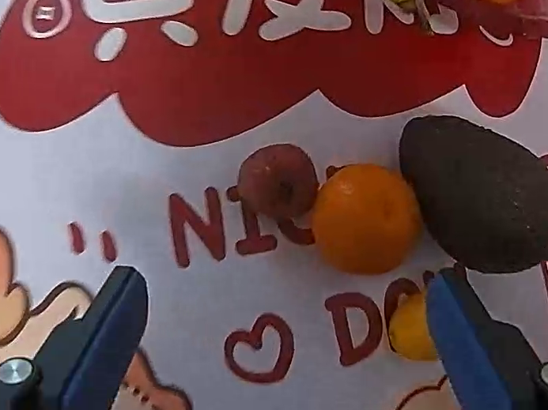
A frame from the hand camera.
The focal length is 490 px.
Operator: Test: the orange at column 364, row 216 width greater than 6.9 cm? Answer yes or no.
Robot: no
